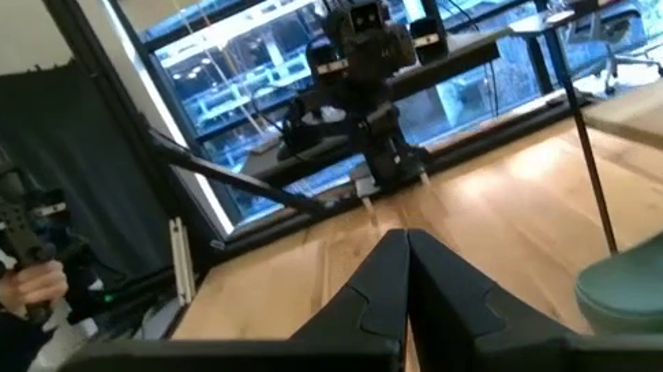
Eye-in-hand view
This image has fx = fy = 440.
* **the spot at pixel 8,319 depth from viewpoint (metres):** 0.60
* **the spot at pixel 21,8 / the spot at pixel 228,68 distance (metres):** 1.28
* **closer one (the spot at pixel 228,68, the spot at pixel 48,98):** spot at pixel 48,98
* **estimated 3D distance, the spot at pixel 115,98 to the spot at pixel 460,98 (metres):** 2.66
* **the spot at pixel 460,98 depth from viewpoint (metres):** 3.03
* **deeper of the spot at pixel 21,8 and the spot at pixel 164,213:** spot at pixel 21,8
* **the spot at pixel 115,98 camera range (metres):** 0.73
